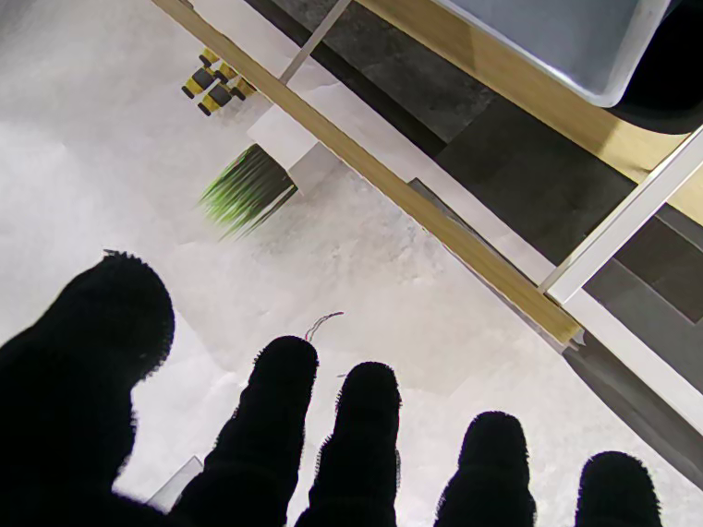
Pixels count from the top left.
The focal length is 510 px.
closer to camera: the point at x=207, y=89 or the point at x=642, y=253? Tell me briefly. The point at x=642, y=253, by the look of it.
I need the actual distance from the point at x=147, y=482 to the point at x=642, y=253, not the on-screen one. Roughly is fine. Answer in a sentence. I'd say 615 mm.
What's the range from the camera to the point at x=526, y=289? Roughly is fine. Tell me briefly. Looks like 296 mm.
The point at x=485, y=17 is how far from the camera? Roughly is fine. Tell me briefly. Roughly 253 mm from the viewpoint.
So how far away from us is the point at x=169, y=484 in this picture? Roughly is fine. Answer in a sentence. It's about 604 mm away.
